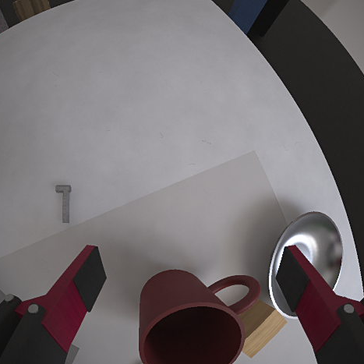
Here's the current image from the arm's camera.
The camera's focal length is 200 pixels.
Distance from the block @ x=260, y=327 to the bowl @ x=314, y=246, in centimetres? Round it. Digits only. 14
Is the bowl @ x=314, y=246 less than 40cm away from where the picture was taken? yes
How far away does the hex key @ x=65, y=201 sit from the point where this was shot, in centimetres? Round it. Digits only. 18
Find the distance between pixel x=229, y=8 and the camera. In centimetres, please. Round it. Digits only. 173
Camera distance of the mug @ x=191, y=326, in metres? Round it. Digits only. 0.18
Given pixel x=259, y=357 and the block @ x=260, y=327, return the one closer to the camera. block @ x=260, y=327
